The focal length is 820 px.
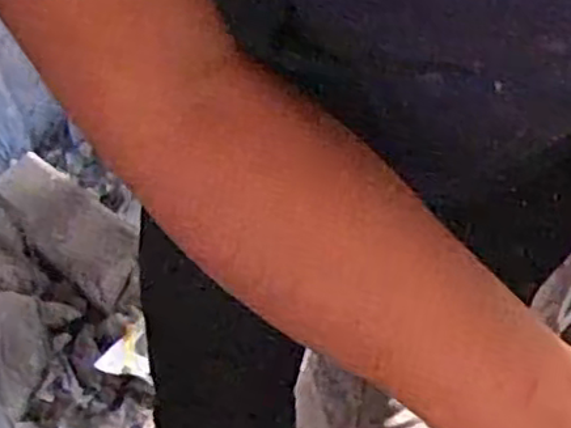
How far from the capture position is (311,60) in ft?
1.197

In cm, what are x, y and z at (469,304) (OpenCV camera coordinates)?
(7.9, 3.8, 36.8)

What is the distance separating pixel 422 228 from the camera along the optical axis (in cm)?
37.4

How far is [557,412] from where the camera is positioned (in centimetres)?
36.7

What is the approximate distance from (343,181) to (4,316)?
876 millimetres

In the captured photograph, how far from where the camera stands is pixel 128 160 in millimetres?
336

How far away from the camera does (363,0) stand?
0.363 meters

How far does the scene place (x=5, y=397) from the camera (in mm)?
1108

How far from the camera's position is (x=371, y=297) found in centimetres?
35.2

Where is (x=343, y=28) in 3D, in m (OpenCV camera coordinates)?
(0.026, -0.084, 0.365)

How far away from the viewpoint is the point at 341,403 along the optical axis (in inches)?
51.54

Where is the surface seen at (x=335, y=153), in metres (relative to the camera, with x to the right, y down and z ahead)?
(0.022, -0.027, 0.362)

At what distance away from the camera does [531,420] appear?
363mm
